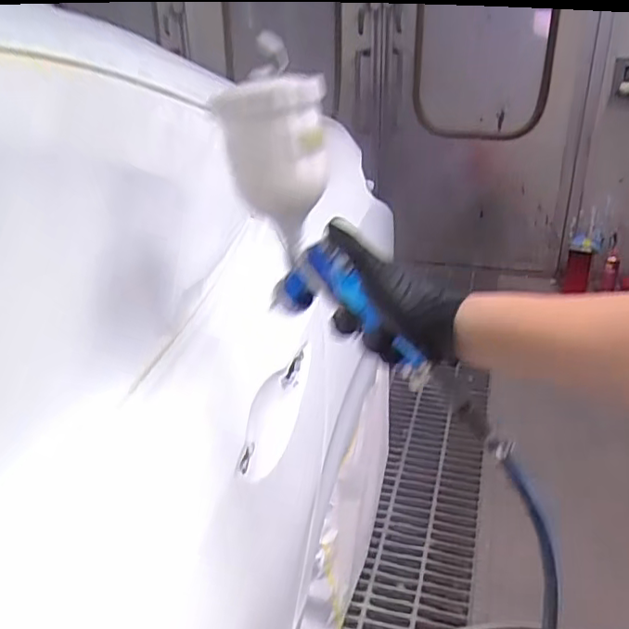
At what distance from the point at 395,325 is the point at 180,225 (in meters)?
0.336

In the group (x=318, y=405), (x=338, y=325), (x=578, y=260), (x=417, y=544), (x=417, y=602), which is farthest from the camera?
(x=578, y=260)

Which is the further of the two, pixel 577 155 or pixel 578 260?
pixel 578 260

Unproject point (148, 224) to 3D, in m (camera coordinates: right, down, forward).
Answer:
(-0.185, -0.101, 0.695)

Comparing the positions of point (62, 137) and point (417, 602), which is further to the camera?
point (417, 602)

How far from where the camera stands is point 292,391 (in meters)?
0.939

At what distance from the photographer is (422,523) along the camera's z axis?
197.8cm

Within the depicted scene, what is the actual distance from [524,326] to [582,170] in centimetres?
134.1

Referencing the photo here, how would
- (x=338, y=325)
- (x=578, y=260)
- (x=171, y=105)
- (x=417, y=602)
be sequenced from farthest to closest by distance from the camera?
(x=578, y=260), (x=417, y=602), (x=171, y=105), (x=338, y=325)

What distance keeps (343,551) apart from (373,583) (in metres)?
0.408

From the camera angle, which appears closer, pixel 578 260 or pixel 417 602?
pixel 417 602

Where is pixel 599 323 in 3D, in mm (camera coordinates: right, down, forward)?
(236, 7, 514)

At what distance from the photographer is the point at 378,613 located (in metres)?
1.725

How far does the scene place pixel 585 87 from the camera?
134.2 centimetres

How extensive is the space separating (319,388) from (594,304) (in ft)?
1.949

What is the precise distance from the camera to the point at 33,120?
57.6cm

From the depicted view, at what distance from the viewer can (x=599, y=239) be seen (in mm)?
2204

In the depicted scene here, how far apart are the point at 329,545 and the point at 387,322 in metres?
1.020

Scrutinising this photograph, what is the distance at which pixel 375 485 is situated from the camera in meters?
1.561

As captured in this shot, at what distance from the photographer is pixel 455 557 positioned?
189.1 centimetres

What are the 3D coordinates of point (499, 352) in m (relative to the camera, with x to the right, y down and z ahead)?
(0.158, 0.032, 0.530)

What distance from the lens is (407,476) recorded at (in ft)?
6.304

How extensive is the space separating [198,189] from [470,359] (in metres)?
0.441
